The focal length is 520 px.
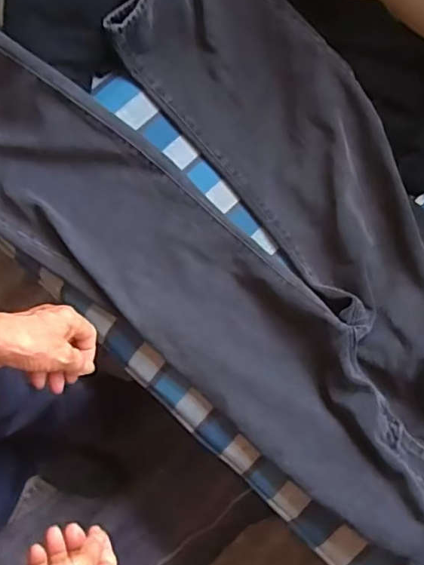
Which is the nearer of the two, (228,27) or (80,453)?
(228,27)

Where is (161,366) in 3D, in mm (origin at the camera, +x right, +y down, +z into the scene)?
(-67, 120, 760)

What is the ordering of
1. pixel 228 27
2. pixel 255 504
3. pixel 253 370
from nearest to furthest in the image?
1. pixel 253 370
2. pixel 228 27
3. pixel 255 504

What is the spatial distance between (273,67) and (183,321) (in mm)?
413

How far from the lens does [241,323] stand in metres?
0.750

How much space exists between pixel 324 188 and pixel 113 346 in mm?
383

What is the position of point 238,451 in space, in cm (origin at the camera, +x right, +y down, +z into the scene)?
(4.1, 23.8, 73.6)

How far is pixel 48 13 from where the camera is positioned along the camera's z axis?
743 mm

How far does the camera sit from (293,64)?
78.8 cm

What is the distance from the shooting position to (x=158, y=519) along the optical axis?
1097 mm

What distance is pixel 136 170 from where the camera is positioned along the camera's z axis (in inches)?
31.42

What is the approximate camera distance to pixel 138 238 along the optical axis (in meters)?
0.779

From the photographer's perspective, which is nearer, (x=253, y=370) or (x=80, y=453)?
(x=253, y=370)

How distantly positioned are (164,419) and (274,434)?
0.440 m

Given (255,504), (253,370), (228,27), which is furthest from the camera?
(255,504)

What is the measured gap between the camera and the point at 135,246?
2.547ft

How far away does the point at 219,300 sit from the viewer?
0.752m

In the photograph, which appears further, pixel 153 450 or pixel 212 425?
pixel 153 450

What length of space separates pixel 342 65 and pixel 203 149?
0.241m

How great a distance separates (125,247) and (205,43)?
1.153ft

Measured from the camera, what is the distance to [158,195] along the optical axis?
31.04 inches

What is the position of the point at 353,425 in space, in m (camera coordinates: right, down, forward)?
(0.193, 0.192, 0.684)

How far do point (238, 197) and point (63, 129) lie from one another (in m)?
0.263
